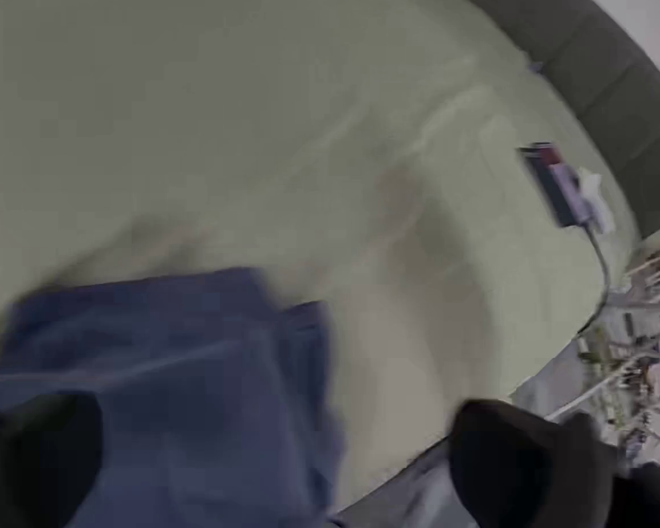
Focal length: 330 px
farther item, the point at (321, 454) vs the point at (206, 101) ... the point at (206, 101)
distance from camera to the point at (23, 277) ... 137 millimetres
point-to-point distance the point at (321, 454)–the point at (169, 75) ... 332 millimetres
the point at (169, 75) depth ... 240 millimetres
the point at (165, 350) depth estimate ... 159 millimetres
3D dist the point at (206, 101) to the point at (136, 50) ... 112 millimetres
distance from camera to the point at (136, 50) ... 238 millimetres
